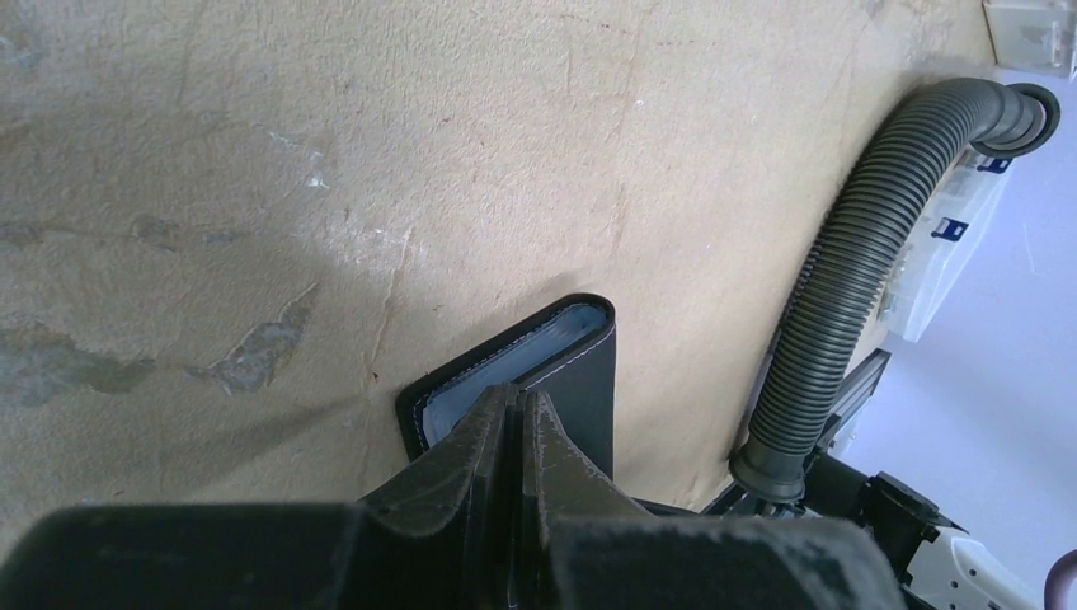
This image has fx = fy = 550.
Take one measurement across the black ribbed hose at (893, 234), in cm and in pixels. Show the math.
True span ≈ 33.7 cm
Endpoints: (732, 468), (998, 84)
Apparent span = √((998 − 732)² + (468 − 84)²) = 467 px
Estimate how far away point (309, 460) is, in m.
0.141
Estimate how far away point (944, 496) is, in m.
0.781
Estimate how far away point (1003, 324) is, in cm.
68.9
